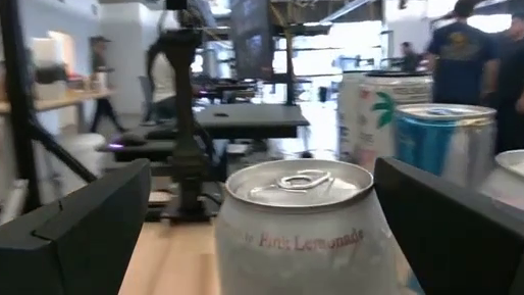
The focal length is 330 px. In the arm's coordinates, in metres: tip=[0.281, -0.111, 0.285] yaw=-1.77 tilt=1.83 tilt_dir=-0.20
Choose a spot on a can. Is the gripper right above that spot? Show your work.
Can: pixel (304, 224)
Where the gripper would land: (264, 215)
Gap right in the picture ≈ 0.013 m
Gap up in the picture ≈ -0.004 m
Picture right, in the arm's axes = (cos(yaw), sin(yaw)) = (cos(-1.77), sin(-1.77)) = (-0.198, -0.980)
Picture up, in the arm's axes = (-sin(yaw), cos(yaw)) = (0.980, -0.198)
Move = gap right · picture right + gap up · picture up = 0.013 · (-0.198, -0.980) + (-0.004) · (0.980, -0.198) = (-0.006, -0.012) m
Goal = tip + move = (0.281, -0.111) + (-0.006, -0.012) = (0.275, -0.123) m
Length of the move = √((-0.006)² + (-0.012)²) = 0.013 m
Lined up (within 0.02 m)? 0.013 < 0.02, so yes
